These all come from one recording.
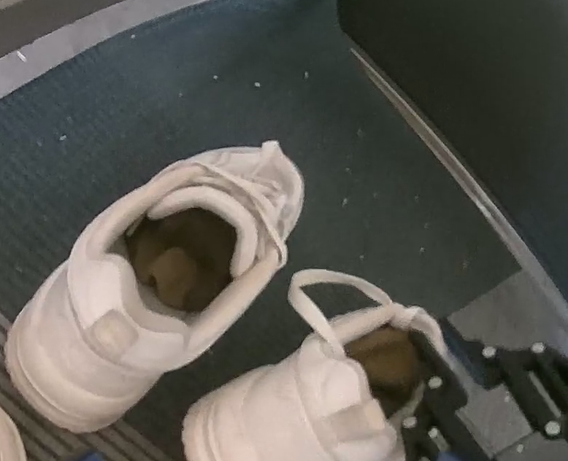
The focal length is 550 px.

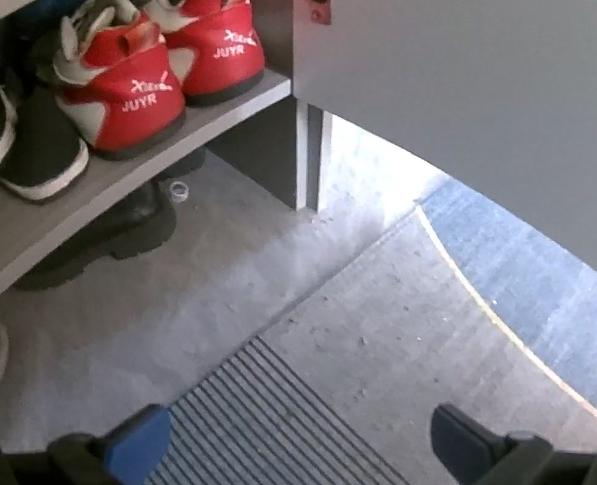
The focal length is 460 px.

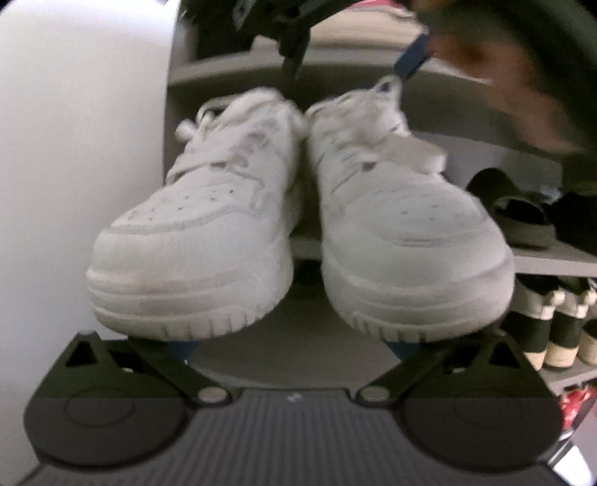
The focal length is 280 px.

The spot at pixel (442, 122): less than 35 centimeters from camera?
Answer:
No.
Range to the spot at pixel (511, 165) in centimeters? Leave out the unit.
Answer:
52.6
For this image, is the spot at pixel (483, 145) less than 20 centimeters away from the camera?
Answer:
No.
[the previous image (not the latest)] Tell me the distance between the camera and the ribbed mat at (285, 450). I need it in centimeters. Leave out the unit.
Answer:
39.6
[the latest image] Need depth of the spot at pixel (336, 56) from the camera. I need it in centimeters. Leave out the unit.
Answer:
30.7
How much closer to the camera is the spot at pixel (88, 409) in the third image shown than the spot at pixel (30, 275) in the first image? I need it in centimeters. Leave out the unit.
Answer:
28.4
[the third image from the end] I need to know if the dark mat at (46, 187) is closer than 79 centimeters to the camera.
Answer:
Yes.
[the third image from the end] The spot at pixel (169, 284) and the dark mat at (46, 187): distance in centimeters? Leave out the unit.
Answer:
12.6
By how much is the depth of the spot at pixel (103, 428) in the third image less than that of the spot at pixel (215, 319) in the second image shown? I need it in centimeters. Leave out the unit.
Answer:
44.6
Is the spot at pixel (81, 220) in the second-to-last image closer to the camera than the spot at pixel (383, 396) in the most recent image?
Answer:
No.
